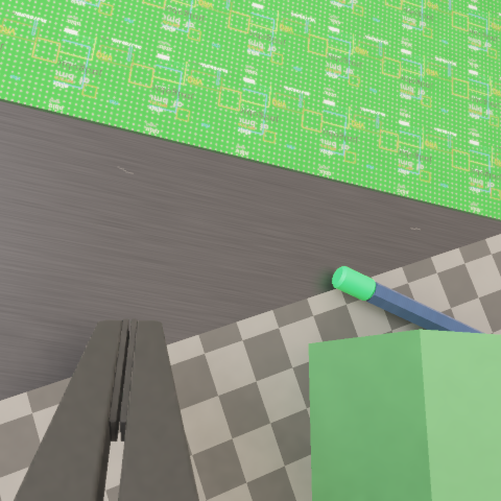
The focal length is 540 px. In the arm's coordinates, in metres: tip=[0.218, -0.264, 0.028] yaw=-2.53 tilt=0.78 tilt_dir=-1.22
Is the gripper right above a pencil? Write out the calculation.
Pencil: at (407, 308)
Spot straight below the gripper: (112, 337)
Error right in the picture ~ 0.099 m
Error up in the picture ~ 0.011 m
Picture right, in the arm's axes = (cos(yaw), sin(yaw)) = (cos(-2.53), sin(-2.53)) = (-0.819, -0.574)
Picture up, in the arm's axes = (-sin(yaw), cos(yaw)) = (0.574, -0.819)
Move = error right * picture right + error up * picture up = 0.099 * (-0.819, -0.574) + 0.011 * (0.574, -0.819) = (-0.075, -0.066) m
Target = tip + move = (0.218, -0.264) + (-0.075, -0.066) = (0.143, -0.330) m
Distance to move = sqrt((-0.075)**2 + (-0.066)**2) = 0.100 m
Lined up (within 0.02 m)? 0.100 >= 0.02, so no
